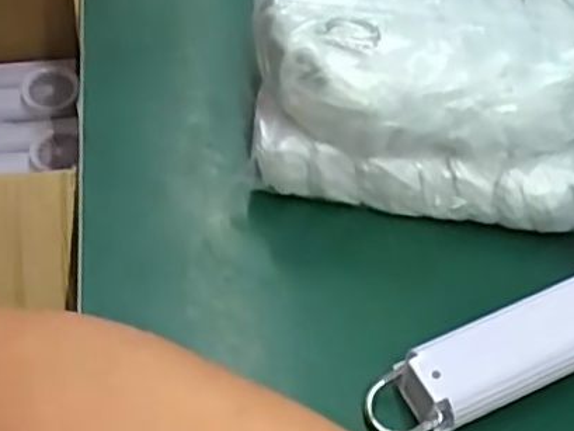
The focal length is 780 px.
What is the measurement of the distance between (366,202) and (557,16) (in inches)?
6.52

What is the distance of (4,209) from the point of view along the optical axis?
49.6 cm

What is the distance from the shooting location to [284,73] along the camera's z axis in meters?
0.431

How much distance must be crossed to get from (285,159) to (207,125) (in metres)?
0.101

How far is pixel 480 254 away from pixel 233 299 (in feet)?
0.513

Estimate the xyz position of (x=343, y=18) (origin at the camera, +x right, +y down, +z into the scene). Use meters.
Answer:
(0.032, -0.112, 0.449)

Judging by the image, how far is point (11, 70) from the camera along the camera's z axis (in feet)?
2.995

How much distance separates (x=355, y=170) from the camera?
44.5 cm

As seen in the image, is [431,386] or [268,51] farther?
[268,51]

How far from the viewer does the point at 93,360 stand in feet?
0.949

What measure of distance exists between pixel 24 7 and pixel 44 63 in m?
0.065

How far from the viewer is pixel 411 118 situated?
1.375 feet

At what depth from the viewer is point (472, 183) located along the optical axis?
17.57 inches

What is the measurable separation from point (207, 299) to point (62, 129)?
497 mm

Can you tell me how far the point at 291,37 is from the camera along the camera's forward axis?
424mm

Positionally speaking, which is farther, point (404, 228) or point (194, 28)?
point (194, 28)

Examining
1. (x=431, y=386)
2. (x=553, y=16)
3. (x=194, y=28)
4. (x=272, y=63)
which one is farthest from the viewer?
(x=194, y=28)

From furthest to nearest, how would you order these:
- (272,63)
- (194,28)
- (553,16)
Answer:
1. (194,28)
2. (553,16)
3. (272,63)

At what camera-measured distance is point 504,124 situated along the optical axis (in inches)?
16.98

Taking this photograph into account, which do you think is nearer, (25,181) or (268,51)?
(268,51)

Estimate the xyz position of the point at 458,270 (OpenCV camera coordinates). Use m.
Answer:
(0.104, 0.033, 0.476)

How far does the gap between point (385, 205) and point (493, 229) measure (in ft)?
0.221

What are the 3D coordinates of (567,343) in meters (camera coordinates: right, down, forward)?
(0.131, 0.060, 0.366)
